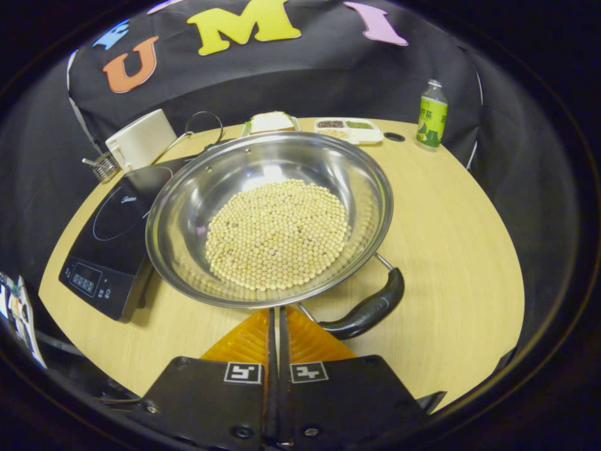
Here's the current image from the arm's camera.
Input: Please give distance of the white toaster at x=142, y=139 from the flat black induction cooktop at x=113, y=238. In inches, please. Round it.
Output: 15
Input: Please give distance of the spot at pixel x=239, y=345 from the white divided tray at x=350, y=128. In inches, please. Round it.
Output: 20
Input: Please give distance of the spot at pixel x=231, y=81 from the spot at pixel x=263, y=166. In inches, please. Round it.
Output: 22
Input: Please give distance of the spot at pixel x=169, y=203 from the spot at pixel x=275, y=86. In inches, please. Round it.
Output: 24
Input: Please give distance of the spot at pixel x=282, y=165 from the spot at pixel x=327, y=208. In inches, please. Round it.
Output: 4
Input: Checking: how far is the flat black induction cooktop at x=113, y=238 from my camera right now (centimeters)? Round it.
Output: 22
